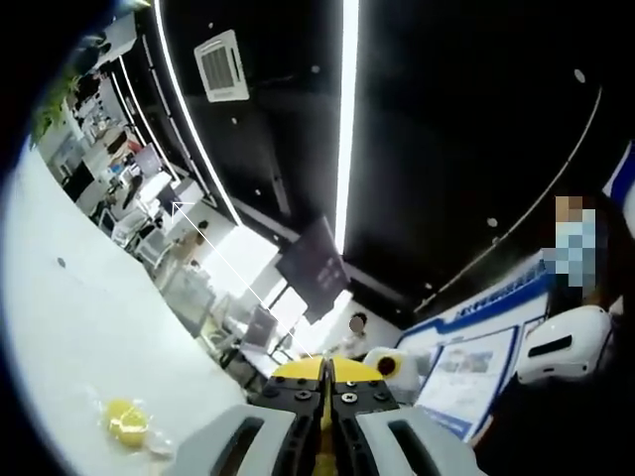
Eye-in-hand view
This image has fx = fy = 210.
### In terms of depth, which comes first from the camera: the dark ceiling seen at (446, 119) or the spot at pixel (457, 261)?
dark ceiling seen at (446, 119)

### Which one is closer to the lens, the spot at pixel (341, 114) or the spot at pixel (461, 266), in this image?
spot at pixel (341, 114)

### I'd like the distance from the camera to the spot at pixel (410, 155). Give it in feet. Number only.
5.6

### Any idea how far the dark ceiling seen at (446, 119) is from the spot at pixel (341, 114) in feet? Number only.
2.9

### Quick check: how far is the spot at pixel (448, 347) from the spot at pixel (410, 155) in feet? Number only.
7.2

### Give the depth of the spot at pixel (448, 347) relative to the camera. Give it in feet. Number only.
6.8

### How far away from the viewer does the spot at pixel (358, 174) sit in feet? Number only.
7.5

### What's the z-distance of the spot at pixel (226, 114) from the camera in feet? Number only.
7.5

